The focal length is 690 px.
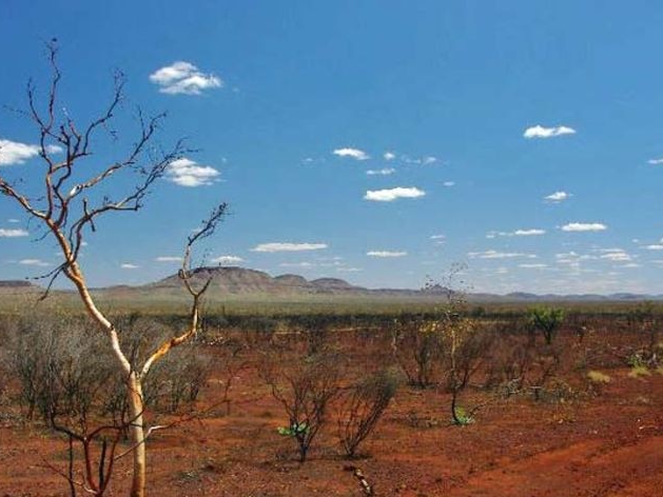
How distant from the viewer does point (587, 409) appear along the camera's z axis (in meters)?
19.6

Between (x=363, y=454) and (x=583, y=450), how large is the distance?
437 cm

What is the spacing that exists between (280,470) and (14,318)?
12.3 metres

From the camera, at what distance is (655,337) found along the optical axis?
40.8 m

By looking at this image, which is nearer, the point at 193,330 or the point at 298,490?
the point at 193,330

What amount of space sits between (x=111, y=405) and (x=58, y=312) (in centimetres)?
530

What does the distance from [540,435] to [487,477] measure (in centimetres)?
419

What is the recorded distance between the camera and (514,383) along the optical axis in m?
23.8

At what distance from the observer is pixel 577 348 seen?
37.9 metres

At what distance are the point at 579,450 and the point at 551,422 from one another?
11.3 ft

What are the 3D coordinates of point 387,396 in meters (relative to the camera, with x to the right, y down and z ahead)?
(1.20, 3.19, 15.00)

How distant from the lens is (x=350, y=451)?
13.9 meters

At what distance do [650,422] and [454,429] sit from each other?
465 cm

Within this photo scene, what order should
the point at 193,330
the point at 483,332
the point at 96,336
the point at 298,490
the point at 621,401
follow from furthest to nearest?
1. the point at 483,332
2. the point at 621,401
3. the point at 96,336
4. the point at 298,490
5. the point at 193,330

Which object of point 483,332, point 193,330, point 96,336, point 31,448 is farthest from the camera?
point 483,332

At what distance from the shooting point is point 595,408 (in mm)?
19801

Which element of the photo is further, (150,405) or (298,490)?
(150,405)

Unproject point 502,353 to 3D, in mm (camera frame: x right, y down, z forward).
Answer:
(6536, 4025, 26865)

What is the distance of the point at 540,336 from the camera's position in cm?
4391

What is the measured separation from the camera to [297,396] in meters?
14.6

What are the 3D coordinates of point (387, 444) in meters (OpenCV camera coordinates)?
(1.22, 4.30, 15.22)

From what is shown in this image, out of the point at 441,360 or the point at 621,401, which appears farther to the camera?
the point at 441,360

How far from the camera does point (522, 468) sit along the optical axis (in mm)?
12760
